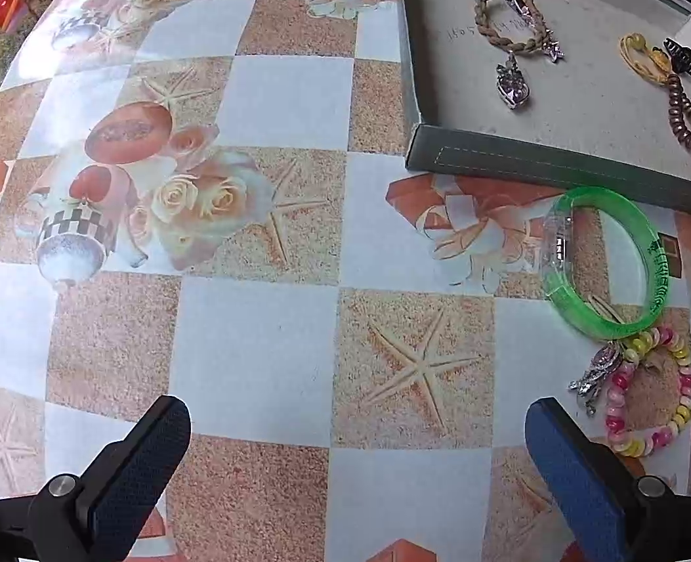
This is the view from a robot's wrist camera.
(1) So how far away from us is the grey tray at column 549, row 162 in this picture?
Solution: 6.1 inches.
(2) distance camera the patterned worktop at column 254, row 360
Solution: About 6.1 inches from the camera.
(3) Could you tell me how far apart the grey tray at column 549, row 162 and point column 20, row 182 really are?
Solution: About 10.8 inches, straight-line.
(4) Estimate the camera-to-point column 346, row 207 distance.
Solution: Looks like 6.8 inches.
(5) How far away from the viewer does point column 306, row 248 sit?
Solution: The camera is 6.6 inches from point column 306, row 248.
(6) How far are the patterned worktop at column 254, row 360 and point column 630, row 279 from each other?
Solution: Around 7.3 inches, point to point.
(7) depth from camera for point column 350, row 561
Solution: Point column 350, row 561 sits about 5.3 inches away.
